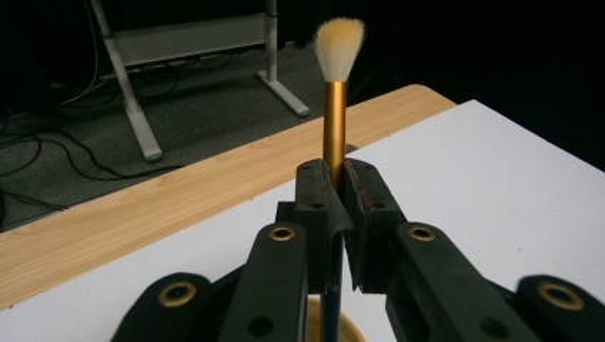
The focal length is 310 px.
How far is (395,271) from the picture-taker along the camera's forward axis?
0.254ft

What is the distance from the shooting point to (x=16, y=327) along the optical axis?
0.222 m

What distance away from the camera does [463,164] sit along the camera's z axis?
1.230 feet

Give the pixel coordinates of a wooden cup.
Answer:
(348, 331)

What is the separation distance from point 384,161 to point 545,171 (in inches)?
7.86

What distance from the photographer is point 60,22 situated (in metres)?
1.293

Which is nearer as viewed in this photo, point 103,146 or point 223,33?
point 103,146

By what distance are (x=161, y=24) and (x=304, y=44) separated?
3.443 feet

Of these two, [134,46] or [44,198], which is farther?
[134,46]

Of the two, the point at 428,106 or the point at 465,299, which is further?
the point at 428,106

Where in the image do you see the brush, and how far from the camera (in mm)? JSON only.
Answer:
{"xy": [334, 107], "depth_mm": 112}

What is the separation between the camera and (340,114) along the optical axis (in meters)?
0.113

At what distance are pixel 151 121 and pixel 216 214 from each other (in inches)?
53.24

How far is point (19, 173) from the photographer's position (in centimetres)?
121.8

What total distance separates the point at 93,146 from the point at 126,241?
4.287ft

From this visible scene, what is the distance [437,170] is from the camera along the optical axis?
0.366m

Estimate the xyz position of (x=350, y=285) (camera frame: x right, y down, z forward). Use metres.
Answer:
(0.040, 0.096, 0.259)

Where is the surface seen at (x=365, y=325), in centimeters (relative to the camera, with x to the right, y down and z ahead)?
(4.9, 11.9, 23.8)

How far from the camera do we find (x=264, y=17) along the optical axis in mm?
1503
